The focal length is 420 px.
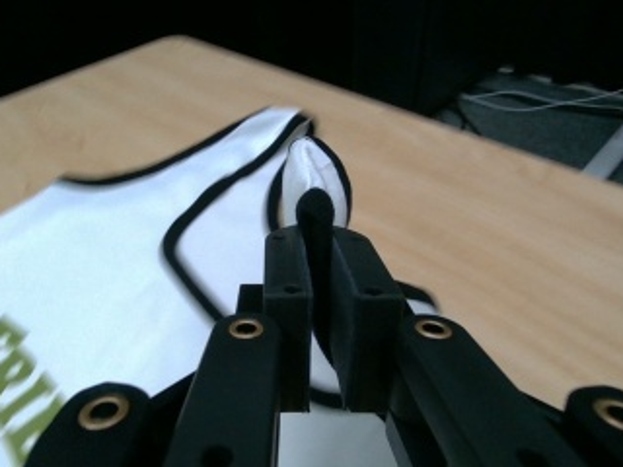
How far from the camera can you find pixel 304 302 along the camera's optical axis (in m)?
0.072

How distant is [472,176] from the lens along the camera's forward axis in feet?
0.910

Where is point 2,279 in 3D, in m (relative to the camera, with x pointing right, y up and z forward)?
(-0.172, -0.026, 0.220)

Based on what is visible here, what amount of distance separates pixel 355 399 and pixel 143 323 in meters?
0.150

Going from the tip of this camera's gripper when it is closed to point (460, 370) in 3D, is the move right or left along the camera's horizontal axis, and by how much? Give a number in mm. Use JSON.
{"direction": "right", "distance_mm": 22}

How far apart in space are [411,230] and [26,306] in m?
0.210

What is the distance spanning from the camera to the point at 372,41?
1.432 m

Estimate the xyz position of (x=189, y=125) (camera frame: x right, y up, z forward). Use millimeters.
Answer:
(-101, 89, 342)

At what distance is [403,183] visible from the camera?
0.275 m

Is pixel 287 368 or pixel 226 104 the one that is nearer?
pixel 287 368

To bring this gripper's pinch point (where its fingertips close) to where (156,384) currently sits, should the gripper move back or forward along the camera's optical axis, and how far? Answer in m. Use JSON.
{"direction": "forward", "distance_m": 0.062}

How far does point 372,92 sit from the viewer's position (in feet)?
5.086

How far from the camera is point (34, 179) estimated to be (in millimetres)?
294

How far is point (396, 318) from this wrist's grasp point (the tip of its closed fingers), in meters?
0.044

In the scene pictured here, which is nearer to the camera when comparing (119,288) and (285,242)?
(285,242)

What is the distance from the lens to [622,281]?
21.3 cm

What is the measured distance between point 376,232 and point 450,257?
0.041 metres

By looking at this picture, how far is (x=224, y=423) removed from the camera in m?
0.049

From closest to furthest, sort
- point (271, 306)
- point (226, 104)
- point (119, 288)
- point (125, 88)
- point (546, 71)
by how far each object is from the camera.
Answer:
point (271, 306) → point (119, 288) → point (226, 104) → point (125, 88) → point (546, 71)

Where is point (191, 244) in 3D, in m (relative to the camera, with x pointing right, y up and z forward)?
(-0.068, -0.006, 0.236)

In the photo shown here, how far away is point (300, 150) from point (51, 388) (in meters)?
0.147

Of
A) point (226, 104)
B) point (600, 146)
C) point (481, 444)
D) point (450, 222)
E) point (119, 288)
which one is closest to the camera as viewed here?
point (481, 444)

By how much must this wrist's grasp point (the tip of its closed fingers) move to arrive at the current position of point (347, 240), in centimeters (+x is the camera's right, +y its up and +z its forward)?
(0.9, 0.5, -1.7)

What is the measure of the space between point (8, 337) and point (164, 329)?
0.078 meters

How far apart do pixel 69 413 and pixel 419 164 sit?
267 mm

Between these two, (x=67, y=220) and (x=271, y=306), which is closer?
(x=271, y=306)

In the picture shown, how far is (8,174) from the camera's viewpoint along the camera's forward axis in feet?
0.989
